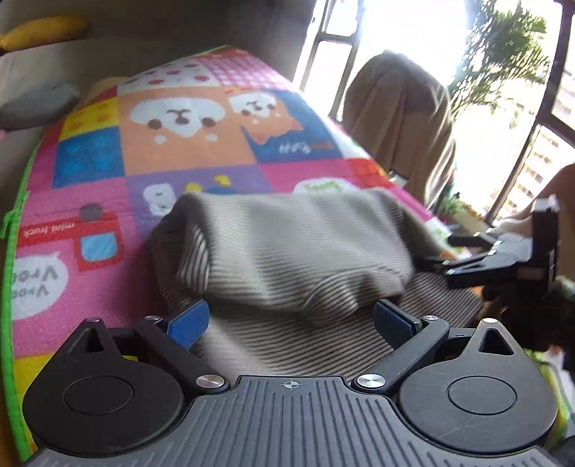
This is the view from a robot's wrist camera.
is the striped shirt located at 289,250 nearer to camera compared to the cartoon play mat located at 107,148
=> Yes.
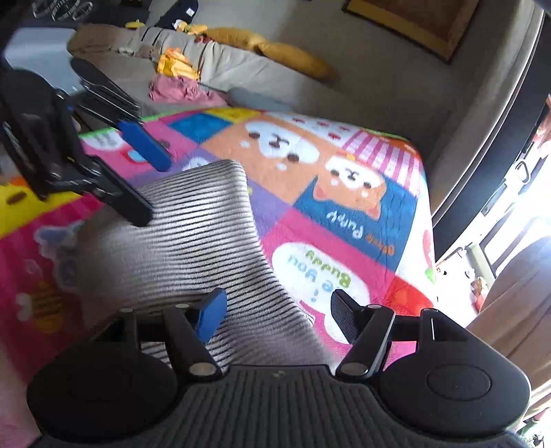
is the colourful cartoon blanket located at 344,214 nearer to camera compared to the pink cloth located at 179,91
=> Yes.
